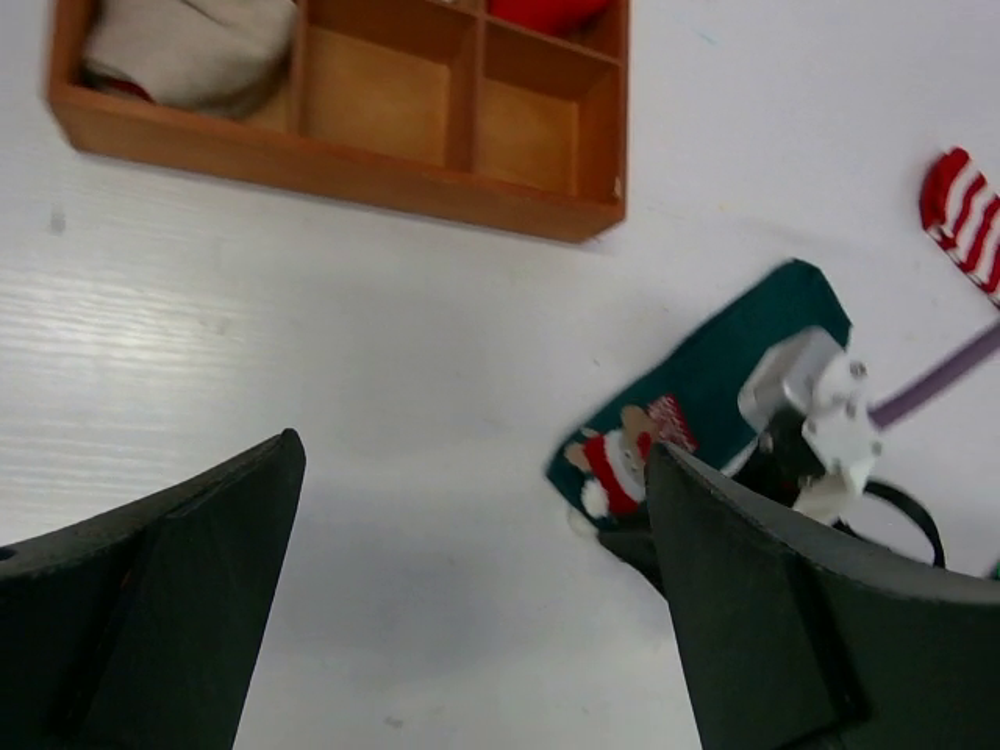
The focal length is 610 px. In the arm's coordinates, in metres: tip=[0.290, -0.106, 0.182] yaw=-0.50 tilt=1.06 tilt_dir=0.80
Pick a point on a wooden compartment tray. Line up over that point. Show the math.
Wooden compartment tray: pixel (432, 108)
Going straight down, the gripper lands at: (336, 448)
Gap right in the image: about 0.042 m
Gap up in the image: about 0.186 m
Image right, in the arm's axes = (cos(yaw), sin(yaw)) = (cos(-0.50), sin(-0.50)) = (0.878, -0.479)
Image up, in the arm's axes = (-sin(yaw), cos(yaw)) = (0.479, 0.878)
Move = gap right * image right + gap up * image up = 0.042 * (0.878, -0.479) + 0.186 * (0.479, 0.878) = (0.126, 0.143) m
Goal = tip + move = (0.290, -0.106) + (0.126, 0.143) = (0.416, 0.037) m
Distance to move = sqrt(0.126^2 + 0.143^2) = 0.191 m
Lined up before moving (within 0.02 m)? 0.191 >= 0.02, so no
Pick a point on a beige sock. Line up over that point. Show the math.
Beige sock: pixel (203, 55)
Going straight down, the gripper lands at: (336, 448)
Gap right in the image: about -0.070 m
Gap up in the image: about 0.159 m
Image right, in the arm's axes = (cos(yaw), sin(yaw)) = (cos(-0.50), sin(-0.50)) = (0.878, -0.479)
Image up, in the arm's axes = (-sin(yaw), cos(yaw)) = (0.479, 0.878)
Move = gap right * image right + gap up * image up = -0.070 * (0.878, -0.479) + 0.159 * (0.479, 0.878) = (0.015, 0.173) m
Goal = tip + move = (0.290, -0.106) + (0.015, 0.173) = (0.305, 0.067) m
Distance to move = sqrt(0.015^2 + 0.173^2) = 0.174 m
Lined up before moving (within 0.02 m)? 0.174 >= 0.02, so no
